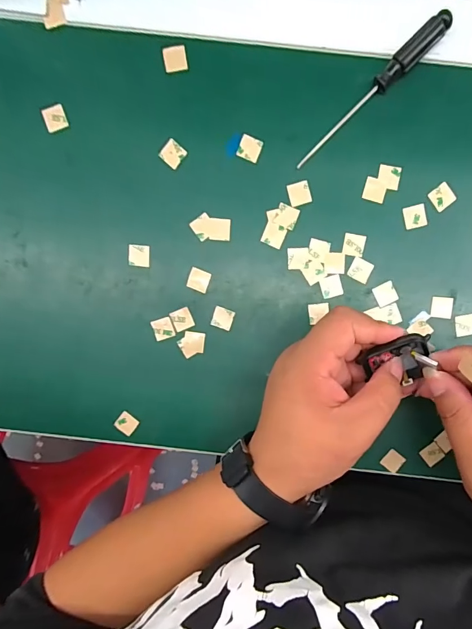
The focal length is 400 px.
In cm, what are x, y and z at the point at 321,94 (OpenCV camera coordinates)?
(6.3, -15.0, 29.9)

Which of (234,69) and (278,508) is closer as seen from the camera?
(278,508)

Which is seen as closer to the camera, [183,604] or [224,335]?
[183,604]

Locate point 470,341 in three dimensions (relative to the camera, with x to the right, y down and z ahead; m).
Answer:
(0.177, 0.020, 0.278)

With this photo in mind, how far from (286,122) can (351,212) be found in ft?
0.253

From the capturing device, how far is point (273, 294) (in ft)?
1.005

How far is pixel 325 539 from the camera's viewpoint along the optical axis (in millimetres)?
258

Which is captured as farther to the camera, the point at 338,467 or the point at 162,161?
the point at 162,161

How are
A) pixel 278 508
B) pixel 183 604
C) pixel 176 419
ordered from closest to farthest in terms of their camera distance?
pixel 183 604 < pixel 278 508 < pixel 176 419

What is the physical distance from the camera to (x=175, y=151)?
0.320 metres

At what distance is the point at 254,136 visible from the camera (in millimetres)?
308

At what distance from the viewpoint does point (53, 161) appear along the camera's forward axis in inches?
13.26

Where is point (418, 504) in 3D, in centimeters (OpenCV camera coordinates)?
(15.4, 16.1, 29.7)

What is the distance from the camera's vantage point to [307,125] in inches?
11.87

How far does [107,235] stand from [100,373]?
10.5 cm

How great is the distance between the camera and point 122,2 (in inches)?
13.57

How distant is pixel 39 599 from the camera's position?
0.296 metres

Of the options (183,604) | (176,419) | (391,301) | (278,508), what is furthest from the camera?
(176,419)

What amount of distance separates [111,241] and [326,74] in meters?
0.193

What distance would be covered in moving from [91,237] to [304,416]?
0.696 feet

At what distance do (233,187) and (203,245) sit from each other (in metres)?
0.047

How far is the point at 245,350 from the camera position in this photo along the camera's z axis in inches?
12.15

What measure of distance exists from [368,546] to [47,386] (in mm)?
276
